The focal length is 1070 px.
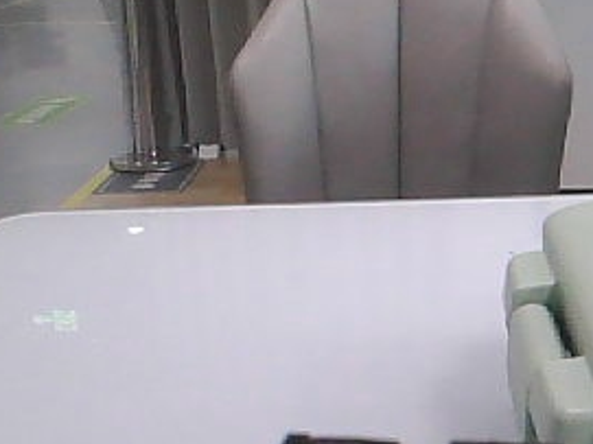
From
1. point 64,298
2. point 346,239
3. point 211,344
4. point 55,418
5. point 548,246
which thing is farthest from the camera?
point 346,239

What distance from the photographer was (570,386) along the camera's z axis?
0.39 metres

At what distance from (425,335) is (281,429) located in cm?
14.0

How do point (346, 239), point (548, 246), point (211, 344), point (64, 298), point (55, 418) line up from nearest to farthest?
point (548, 246) < point (55, 418) < point (211, 344) < point (64, 298) < point (346, 239)

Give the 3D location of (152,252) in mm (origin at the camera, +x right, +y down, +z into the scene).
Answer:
(-111, 24, 850)

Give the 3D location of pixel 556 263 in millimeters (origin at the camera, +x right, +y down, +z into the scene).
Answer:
(123, 19, 498)

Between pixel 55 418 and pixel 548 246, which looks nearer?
pixel 548 246

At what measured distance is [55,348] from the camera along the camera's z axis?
68.3cm

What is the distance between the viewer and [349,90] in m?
1.62

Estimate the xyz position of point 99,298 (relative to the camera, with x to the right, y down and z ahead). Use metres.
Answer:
(-0.134, 0.053, 0.760)

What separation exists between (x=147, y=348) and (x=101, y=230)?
10.22 inches

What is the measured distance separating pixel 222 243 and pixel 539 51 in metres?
0.80

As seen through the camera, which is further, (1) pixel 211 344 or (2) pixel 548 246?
(1) pixel 211 344

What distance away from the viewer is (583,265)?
1.550ft

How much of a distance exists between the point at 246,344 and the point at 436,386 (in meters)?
0.13

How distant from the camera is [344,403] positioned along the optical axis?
58.2 centimetres

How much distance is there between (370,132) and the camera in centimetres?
163.9

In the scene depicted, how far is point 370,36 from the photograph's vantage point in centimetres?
162.0

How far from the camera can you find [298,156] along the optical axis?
160.5 centimetres

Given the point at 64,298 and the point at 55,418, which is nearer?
the point at 55,418

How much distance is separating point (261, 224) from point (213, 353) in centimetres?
25.5

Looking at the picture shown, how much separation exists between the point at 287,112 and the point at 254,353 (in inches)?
37.92

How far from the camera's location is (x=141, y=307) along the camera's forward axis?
0.74 meters
